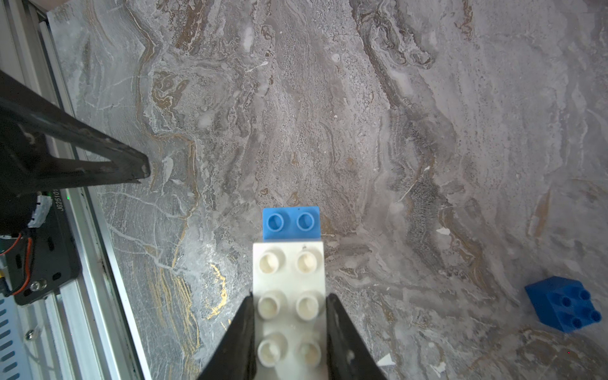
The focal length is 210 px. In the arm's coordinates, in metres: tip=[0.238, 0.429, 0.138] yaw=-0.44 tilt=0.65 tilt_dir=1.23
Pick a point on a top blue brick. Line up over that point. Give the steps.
Top blue brick: pixel (290, 223)
Going straight down, the gripper lands at: (293, 308)
Error right in the image ≈ -0.002 m
Error up in the image ≈ 0.035 m
Image right, in the arm's axes = (cos(yaw), sin(yaw)) = (cos(-0.44), sin(-0.44)) = (0.905, -0.426)
Image up, in the arm's axes = (-sin(yaw), cos(yaw)) = (0.426, 0.905)
Move = error right * image right + error up * image up = -0.002 * (0.905, -0.426) + 0.035 * (0.426, 0.905) = (0.013, 0.033) m
Goal = tip + move = (0.238, 0.429) + (0.013, 0.033) = (0.251, 0.462) m
Distance to move = sqrt(0.013^2 + 0.033^2) = 0.035 m
Already lined up (within 0.02 m)? 0.035 >= 0.02, so no
